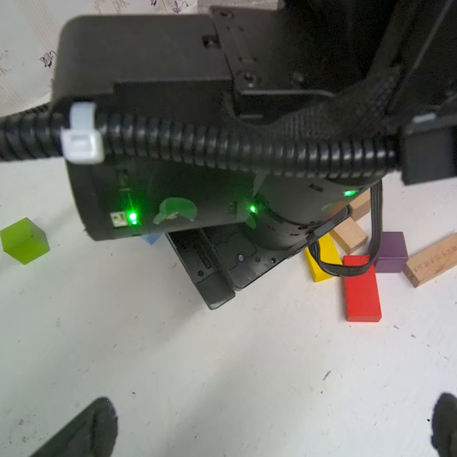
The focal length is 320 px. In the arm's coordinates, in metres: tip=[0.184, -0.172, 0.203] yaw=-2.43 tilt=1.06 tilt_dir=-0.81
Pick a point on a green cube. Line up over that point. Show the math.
Green cube: at (25, 245)
Going straight down, the gripper lands at: (295, 440)
Gap right in the picture ≈ -0.281 m
Gap up in the picture ≈ 0.166 m
Picture right, in the arm's axes = (cos(yaw), sin(yaw)) = (cos(-2.43), sin(-2.43)) = (-0.757, -0.653)
Picture up, in the arm's axes = (-sin(yaw), cos(yaw)) = (0.653, -0.757)
Move = gap right × picture right + gap up × picture up = -0.281 × (-0.757, -0.653) + 0.166 × (0.653, -0.757) = (0.321, 0.058) m
Target = tip + move = (0.184, -0.172) + (0.321, 0.058) = (0.505, -0.114) m
Length of the move = √(0.321² + 0.058²) = 0.326 m
Lined up already (within 0.02 m)? 0.326 ≥ 0.02, so no
